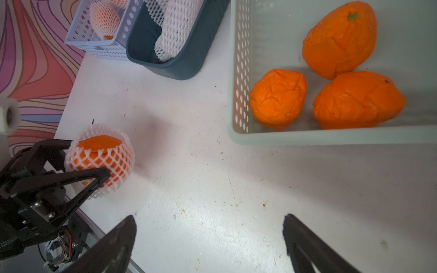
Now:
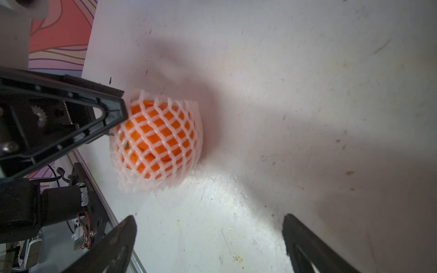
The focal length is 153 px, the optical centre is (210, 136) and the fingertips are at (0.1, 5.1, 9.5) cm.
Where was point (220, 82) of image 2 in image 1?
[170, 120]
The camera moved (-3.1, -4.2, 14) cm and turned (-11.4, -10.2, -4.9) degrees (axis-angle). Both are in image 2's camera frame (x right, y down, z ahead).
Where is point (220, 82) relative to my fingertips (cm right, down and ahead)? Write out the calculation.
In image 1: (170, 120)
Lens distortion: small
Without the rotation = (170, 120) rotated by (11.4, 10.2, 4.9) degrees = (200, 87)
Disparity in x = 200 - 220 = -20 px
Pixels from centre = 200 - 210 = -10 px
Depth = (focal length * move right - pixels from centre * move ahead) / disparity = (153 * (-3.1) - (-10) * 14) / (-20) = (-474.3 - (-140)) / (-20) = -334.3 / (-20) = 16.7 cm
Right of the camera ~ 1.1 cm
Down from the camera ~ -5.4 cm
From the fingertips = (right, down, depth) - fingertips = (1.1, -5.4, 16.7) - (0.1, 5.1, 9.5) = (1.0, -10.5, 7.2) cm
Between the fingers? no
